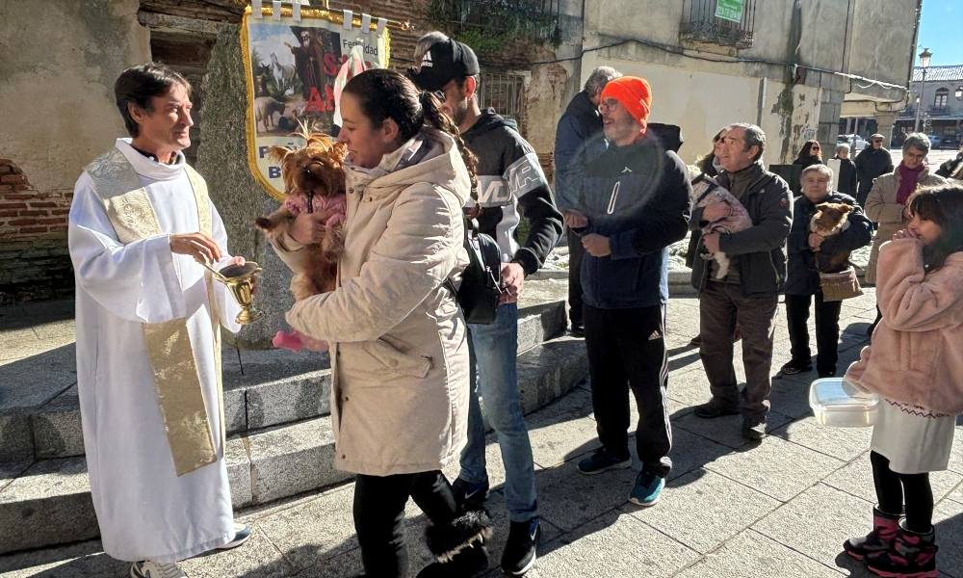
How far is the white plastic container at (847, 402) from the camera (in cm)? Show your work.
Edges: (808, 402), (878, 402)
Real size ≈ 29.5 cm
Size in the image = 878 - 808 = 70 px
Focal length ≈ 670 px
Distance from the camera = focal length · real size / size in the image = 670 · 29.5 / 70 = 282.4 cm
